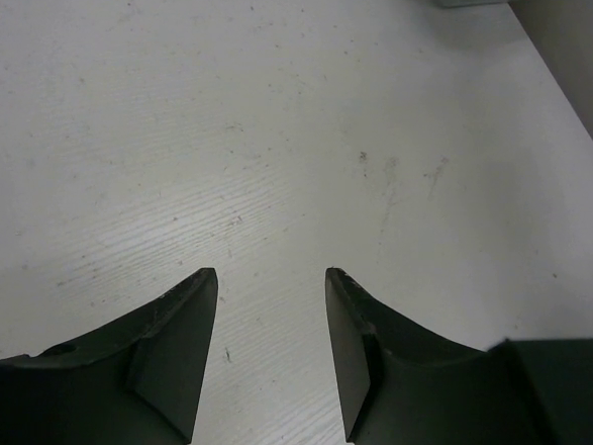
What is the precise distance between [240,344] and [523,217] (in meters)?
0.331

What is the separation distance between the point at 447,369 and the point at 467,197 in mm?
375

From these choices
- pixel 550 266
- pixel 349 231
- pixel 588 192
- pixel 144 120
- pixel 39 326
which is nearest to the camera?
pixel 39 326

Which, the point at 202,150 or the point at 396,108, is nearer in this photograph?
the point at 202,150

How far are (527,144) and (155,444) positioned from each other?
50.4cm

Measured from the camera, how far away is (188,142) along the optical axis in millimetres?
274

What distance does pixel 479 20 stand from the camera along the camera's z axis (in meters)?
0.504

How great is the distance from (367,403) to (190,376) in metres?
0.056

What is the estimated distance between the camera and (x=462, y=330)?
33.0 centimetres

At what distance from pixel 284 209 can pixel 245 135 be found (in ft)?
0.210

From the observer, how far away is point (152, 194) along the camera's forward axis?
0.251m

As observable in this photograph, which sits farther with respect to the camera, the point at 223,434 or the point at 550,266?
the point at 550,266

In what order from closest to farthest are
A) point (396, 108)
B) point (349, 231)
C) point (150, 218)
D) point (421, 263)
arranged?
point (150, 218), point (349, 231), point (421, 263), point (396, 108)

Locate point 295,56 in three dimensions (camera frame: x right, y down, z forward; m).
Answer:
(-0.001, -0.144, 0.346)

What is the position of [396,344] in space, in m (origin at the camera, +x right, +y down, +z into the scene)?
(0.019, 0.024, 0.076)

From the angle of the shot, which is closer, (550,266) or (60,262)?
(60,262)

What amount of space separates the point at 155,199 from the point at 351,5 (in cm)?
29.3

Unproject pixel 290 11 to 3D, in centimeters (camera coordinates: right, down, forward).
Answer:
(-0.6, -19.1, 36.1)

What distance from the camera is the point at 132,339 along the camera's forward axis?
0.080 meters

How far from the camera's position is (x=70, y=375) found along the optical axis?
51 mm

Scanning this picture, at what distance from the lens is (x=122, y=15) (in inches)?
11.16

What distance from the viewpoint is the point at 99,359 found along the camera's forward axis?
0.064 meters

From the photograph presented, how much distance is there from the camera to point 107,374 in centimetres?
6.1
